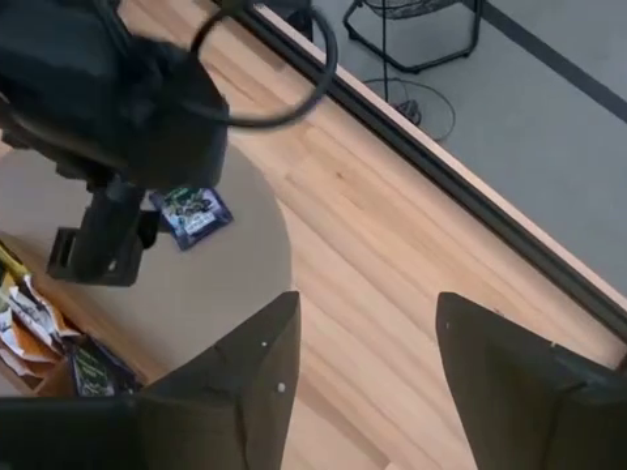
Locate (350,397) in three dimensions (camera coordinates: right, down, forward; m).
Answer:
(0.037, 0.161, 0.414)

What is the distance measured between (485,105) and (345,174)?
3.799 ft

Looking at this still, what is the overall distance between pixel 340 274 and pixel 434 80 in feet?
4.004

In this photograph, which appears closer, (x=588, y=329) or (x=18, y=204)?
(x=588, y=329)

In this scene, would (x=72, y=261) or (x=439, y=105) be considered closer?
(x=72, y=261)

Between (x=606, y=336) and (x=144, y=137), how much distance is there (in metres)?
0.467

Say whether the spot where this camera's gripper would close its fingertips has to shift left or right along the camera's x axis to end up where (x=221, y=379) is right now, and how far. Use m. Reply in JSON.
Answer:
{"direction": "left", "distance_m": 0.029}

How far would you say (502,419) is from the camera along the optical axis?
7.3 cm

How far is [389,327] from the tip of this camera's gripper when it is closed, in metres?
0.336

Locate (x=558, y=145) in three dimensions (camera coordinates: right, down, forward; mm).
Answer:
(822, -300, 1373)

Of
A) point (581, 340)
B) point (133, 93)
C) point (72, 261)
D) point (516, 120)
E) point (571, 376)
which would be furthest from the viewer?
point (516, 120)

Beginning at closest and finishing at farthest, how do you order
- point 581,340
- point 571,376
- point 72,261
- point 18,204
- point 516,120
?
point 571,376 < point 72,261 < point 581,340 < point 18,204 < point 516,120

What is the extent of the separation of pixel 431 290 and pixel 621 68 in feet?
5.052

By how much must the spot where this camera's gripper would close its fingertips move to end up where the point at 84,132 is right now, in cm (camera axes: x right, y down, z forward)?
(-11.1, -6.2, 7.1)

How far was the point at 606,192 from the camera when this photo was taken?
1.328 metres

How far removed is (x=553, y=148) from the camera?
4.497 ft

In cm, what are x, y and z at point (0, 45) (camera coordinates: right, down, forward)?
(-12.0, -7.3, 16.8)

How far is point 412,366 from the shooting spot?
42.0 centimetres

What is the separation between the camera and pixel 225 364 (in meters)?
0.067

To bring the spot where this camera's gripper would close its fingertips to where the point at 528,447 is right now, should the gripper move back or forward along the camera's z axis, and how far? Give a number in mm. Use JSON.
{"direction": "back", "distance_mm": 43}

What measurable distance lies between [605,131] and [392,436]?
144.8 cm

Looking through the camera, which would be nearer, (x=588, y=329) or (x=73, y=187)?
(x=588, y=329)

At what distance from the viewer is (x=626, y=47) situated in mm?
1461

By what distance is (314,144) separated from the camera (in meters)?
0.483

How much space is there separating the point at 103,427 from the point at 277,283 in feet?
1.346

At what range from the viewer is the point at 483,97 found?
1425mm

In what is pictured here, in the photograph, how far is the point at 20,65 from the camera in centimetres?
16.9
